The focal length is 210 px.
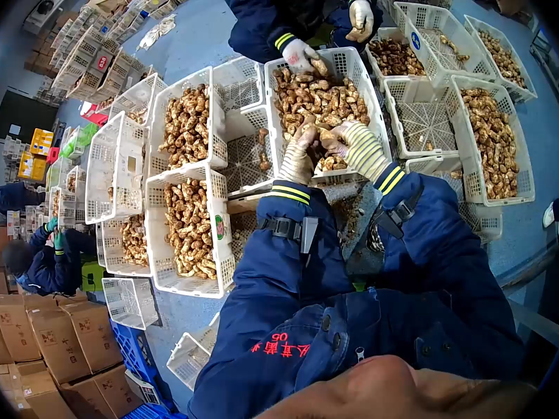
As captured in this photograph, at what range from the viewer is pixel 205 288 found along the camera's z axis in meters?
0.74

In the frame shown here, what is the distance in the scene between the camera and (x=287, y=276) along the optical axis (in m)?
0.36

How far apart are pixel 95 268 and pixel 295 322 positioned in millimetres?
1774

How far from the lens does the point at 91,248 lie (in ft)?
4.29

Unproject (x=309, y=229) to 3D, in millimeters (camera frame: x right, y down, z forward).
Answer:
(54, 35, 382)

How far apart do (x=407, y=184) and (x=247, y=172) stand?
0.80 m

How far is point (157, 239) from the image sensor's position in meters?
0.81

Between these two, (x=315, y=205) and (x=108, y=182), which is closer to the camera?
(x=315, y=205)

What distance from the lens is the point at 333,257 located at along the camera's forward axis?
467mm

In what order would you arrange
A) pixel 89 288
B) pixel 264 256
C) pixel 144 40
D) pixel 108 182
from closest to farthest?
pixel 264 256
pixel 108 182
pixel 89 288
pixel 144 40

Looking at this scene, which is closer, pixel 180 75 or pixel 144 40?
pixel 180 75

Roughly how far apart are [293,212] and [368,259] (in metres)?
0.61

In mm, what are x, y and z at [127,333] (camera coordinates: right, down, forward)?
(-1163, 978, 1136)

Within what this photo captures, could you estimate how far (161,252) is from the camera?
2.711 ft

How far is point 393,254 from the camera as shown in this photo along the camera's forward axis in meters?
0.44

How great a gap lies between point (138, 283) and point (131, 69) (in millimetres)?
1566

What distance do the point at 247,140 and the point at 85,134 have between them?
90.77 inches

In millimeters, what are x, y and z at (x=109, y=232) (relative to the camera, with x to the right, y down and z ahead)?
(-1004, 140, 965)

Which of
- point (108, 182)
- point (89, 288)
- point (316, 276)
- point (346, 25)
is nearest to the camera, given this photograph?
point (316, 276)

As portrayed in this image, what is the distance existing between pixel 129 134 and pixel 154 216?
1.291 feet

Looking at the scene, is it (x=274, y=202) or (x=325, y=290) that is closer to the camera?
(x=274, y=202)

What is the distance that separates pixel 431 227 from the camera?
0.30 m

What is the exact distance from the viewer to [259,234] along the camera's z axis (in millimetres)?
388
